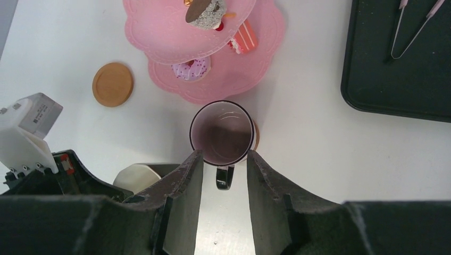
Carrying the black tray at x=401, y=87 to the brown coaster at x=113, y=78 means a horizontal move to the left in the frame.
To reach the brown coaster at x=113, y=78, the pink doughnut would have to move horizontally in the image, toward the left.
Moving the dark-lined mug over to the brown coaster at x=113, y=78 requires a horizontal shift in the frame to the left.
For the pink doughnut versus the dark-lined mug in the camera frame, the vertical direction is up.
